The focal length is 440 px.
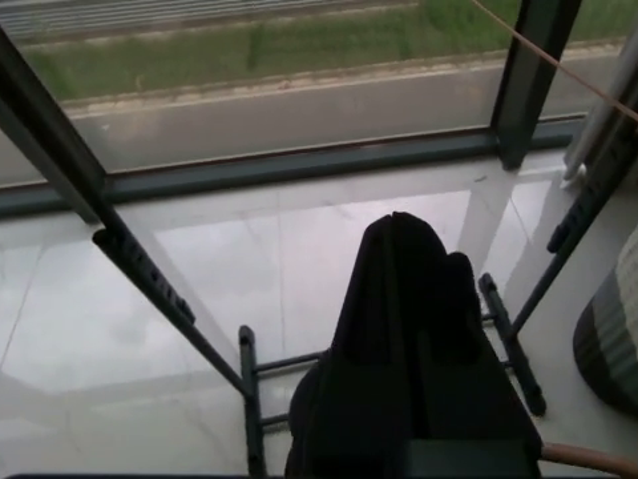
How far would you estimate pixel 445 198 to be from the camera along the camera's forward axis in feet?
4.67

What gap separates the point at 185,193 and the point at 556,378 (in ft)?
4.16

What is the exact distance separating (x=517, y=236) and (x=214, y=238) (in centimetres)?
96.1

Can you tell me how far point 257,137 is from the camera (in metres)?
1.48

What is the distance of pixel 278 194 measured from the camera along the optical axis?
1.49 m

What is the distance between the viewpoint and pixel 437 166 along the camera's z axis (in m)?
1.50

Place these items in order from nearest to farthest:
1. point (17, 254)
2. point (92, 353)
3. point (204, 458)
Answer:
point (204, 458)
point (92, 353)
point (17, 254)

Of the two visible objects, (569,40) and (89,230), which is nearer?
(569,40)

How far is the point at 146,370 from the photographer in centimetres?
119.7

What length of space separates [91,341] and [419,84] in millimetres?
1228

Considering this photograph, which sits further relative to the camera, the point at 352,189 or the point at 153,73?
the point at 352,189

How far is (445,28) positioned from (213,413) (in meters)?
1.23

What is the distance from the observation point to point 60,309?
1321 mm

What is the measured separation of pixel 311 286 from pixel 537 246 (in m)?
0.71

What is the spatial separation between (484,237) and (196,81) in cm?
98.9

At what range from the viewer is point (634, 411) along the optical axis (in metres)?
0.95

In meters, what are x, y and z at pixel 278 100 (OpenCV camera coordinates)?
(-0.125, -0.432, 1.371)

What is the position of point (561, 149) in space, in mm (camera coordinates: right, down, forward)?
(871, -323, 1495)

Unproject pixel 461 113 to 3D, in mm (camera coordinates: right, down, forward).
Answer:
(491, -433, 1464)

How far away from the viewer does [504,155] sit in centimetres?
147.0

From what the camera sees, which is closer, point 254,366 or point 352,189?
point 254,366

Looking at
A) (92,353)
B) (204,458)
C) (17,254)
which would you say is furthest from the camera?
(17,254)

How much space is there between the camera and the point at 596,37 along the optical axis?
1.22 m
